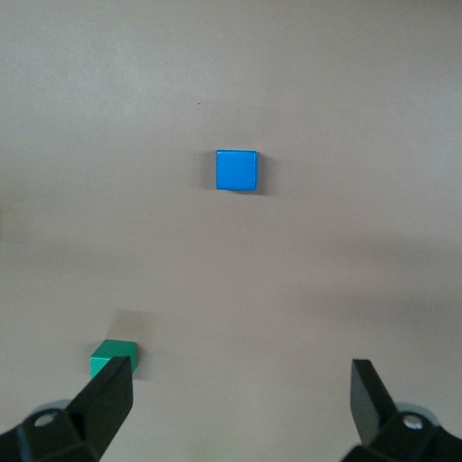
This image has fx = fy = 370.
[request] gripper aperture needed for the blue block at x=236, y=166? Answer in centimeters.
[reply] 5.2 centimeters
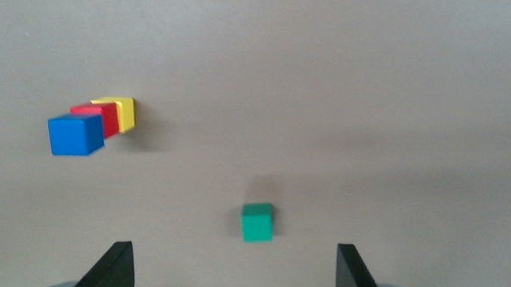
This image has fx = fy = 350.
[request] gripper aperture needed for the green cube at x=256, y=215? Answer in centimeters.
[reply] 5.1 centimeters
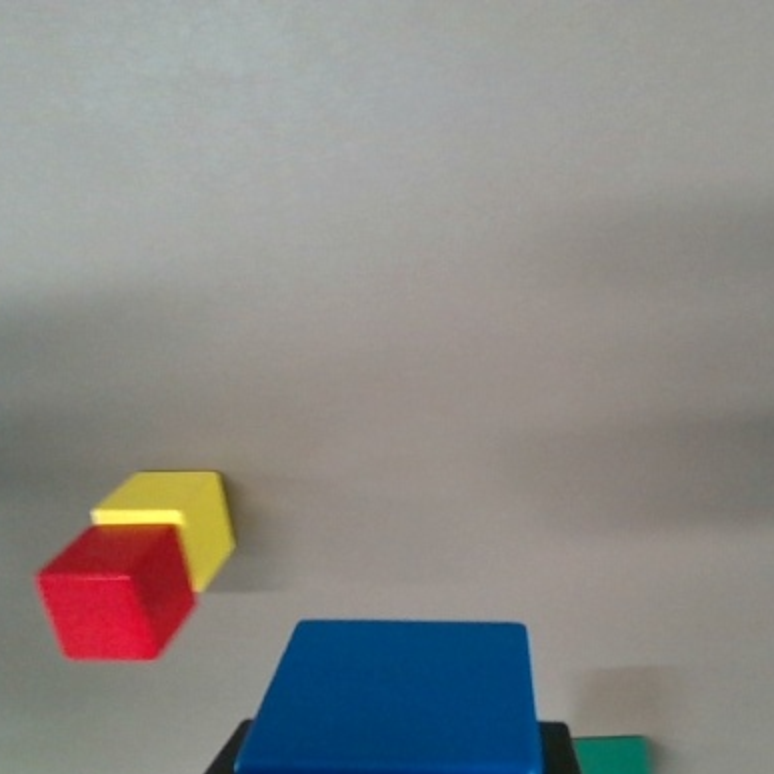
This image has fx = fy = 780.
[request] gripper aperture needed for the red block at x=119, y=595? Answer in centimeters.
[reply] 6.9 centimeters
